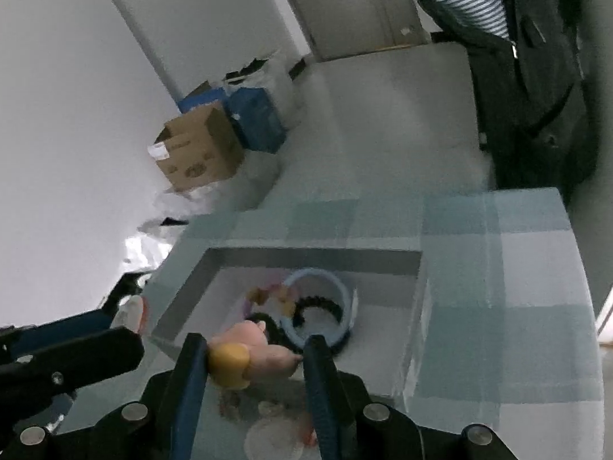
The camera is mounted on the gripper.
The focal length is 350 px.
Query: Looking at the picture, what's the actual width of the cardboard box near (198, 150)?
Result: About 30.0 centimeters, judging by the image.
